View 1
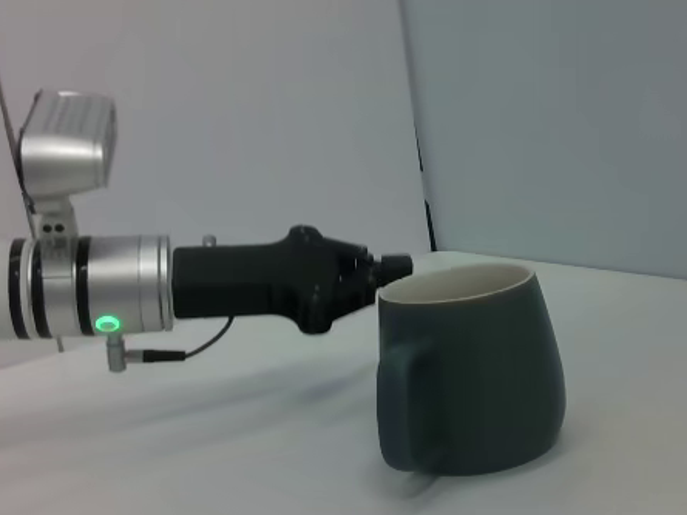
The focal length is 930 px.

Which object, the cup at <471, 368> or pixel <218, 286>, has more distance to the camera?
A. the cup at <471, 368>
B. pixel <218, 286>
B

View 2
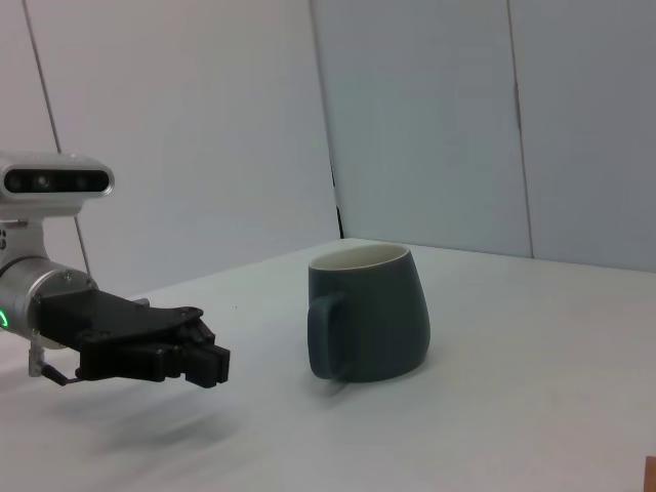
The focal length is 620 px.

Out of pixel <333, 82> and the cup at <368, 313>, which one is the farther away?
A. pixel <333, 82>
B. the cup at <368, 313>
A

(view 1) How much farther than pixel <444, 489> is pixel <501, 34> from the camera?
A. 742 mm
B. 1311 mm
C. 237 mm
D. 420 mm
D

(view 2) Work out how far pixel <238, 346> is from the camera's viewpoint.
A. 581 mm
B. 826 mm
A

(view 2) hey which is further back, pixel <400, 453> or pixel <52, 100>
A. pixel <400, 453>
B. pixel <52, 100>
B

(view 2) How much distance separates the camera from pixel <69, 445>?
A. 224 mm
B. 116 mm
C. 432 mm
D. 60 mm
C

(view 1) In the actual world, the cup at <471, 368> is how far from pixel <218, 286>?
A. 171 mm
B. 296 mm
A

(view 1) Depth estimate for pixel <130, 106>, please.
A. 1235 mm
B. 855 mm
B

